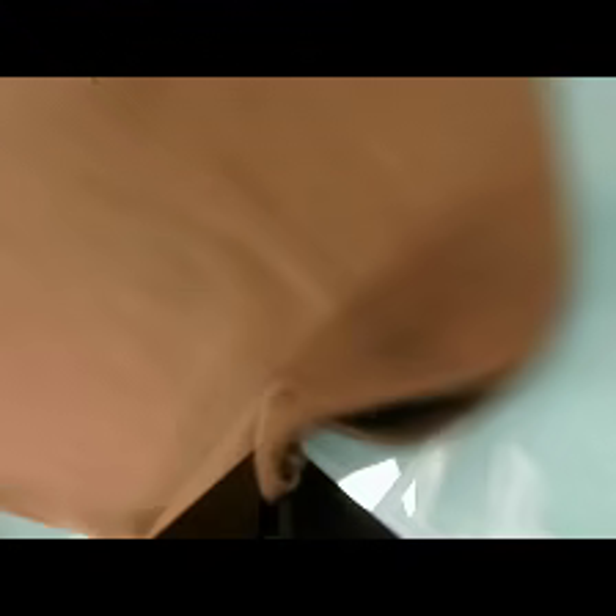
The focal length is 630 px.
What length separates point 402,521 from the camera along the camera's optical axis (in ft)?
0.72

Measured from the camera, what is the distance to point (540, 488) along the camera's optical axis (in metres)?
0.18

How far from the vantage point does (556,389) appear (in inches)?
6.70

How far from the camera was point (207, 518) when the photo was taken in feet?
0.45

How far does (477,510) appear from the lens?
199 mm

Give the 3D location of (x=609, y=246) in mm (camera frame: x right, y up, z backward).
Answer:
(81, 23, -150)

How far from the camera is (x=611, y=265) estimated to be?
0.495ft

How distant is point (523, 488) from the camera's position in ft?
0.61

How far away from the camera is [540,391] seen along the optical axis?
0.570 ft

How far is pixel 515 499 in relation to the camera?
18.9 centimetres
